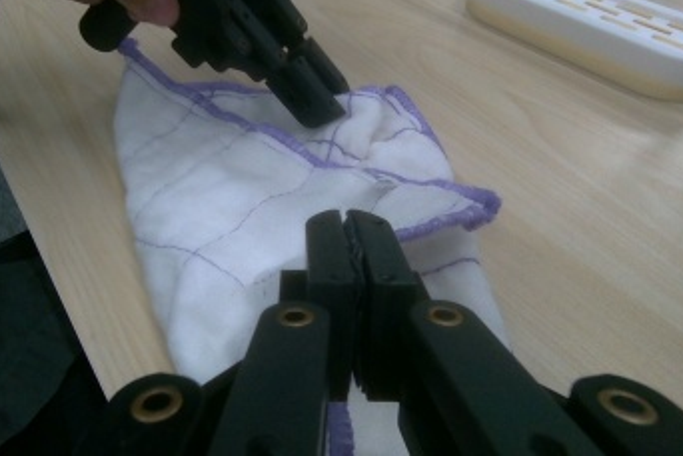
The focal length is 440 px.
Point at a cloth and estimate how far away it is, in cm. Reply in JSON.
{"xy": [230, 173], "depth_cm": 22.1}
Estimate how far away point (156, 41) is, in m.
0.319
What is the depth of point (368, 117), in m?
0.233
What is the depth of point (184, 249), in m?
0.192
